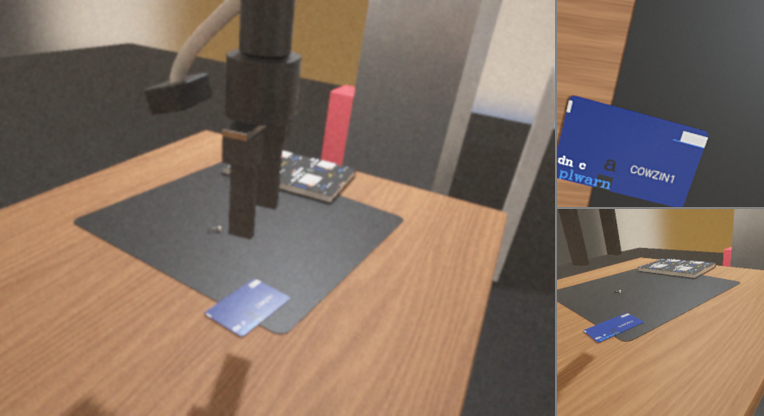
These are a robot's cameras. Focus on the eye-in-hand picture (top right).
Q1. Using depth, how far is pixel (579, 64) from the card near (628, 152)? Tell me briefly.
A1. Around 60 mm.

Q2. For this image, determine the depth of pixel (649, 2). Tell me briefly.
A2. That's 200 mm.

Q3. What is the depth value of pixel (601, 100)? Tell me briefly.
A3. It's about 211 mm away.

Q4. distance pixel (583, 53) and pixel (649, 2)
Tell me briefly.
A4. About 46 mm, straight-line.

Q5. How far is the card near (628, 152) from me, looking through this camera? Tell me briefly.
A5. 217 mm.

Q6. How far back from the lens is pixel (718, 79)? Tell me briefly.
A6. Roughly 213 mm from the viewpoint.

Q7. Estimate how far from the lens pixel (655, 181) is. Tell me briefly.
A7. Roughly 224 mm from the viewpoint.

